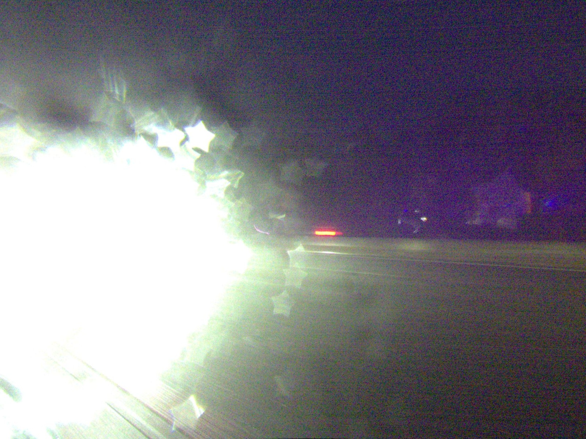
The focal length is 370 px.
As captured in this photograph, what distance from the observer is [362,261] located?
1416cm

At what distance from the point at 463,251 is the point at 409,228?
51.4 metres

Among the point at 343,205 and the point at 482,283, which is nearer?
the point at 482,283

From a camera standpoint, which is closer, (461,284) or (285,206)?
(461,284)

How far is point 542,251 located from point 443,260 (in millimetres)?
3226

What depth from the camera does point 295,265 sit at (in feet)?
42.3

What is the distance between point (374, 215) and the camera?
214 feet

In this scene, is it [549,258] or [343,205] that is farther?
[343,205]

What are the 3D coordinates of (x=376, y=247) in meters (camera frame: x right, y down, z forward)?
(3.66, 1.18, 15.79)

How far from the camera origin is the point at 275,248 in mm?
20070

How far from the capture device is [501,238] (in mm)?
14868

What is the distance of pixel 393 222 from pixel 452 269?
52414 mm

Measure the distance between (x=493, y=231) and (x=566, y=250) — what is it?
220 centimetres

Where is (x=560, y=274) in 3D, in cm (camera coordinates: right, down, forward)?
(721, 145, 948)

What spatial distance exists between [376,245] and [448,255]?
3231 millimetres

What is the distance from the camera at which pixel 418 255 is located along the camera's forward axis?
14309 mm

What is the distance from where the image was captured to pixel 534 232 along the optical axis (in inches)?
459

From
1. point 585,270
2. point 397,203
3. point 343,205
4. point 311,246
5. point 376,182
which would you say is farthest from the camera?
point 343,205

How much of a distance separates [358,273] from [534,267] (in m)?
5.56

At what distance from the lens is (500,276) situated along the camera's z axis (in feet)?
30.6

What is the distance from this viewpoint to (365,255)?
1592 cm

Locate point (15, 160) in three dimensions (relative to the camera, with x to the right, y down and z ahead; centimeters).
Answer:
(-267, -56, 366)

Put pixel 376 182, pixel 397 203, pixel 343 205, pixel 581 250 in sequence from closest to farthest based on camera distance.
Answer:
pixel 581 250 → pixel 376 182 → pixel 397 203 → pixel 343 205
